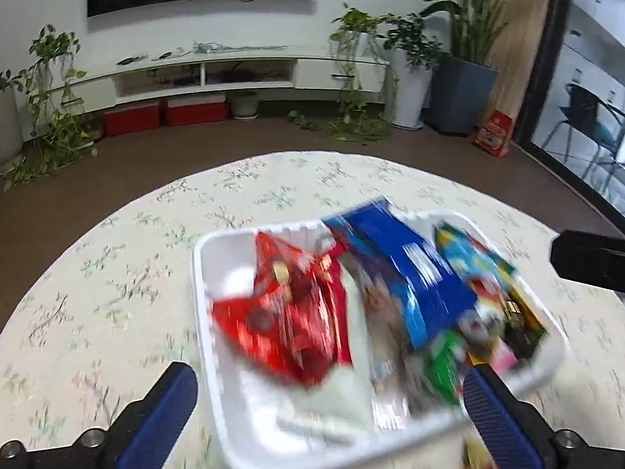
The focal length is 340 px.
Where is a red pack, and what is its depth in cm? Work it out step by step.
Pixel: (285, 315)
Edges: (209, 314), (346, 304)
Size in the image = √((346 - 209)² + (314 - 304)²) = 137 px
Physical size ≈ 7.8 cm
Distance from the camera = focal length × physical size / size in the image = 340 × 7.8 / 137 = 19.4 cm
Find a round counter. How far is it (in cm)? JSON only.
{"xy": [82, 271], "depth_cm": 23.2}
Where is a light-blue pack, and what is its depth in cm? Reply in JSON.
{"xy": [469, 255], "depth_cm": 20.5}
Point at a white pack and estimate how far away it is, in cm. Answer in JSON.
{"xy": [345, 397], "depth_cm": 16.7}
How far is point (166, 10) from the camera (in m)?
1.283
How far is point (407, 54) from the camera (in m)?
1.621
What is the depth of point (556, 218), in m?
1.469
